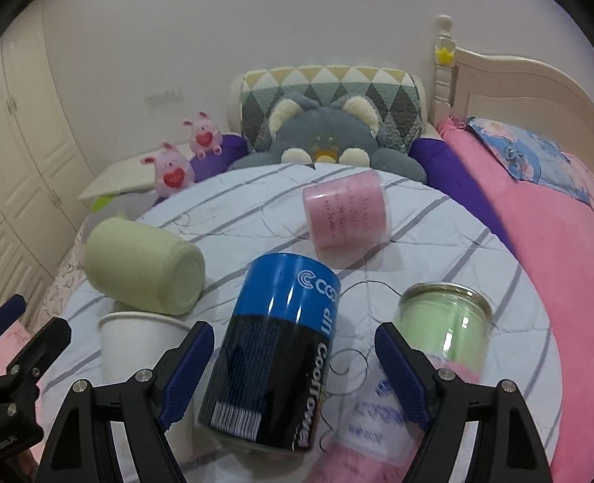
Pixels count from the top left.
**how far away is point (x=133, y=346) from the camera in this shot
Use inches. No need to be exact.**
4 inches

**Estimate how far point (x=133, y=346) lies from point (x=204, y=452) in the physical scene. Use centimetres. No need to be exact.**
9 centimetres

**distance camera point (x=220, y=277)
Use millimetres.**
213 millimetres

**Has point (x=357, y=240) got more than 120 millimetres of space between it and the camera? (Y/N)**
Y

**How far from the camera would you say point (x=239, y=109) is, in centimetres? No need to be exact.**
83 centimetres

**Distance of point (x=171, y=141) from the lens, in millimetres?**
1159 millimetres

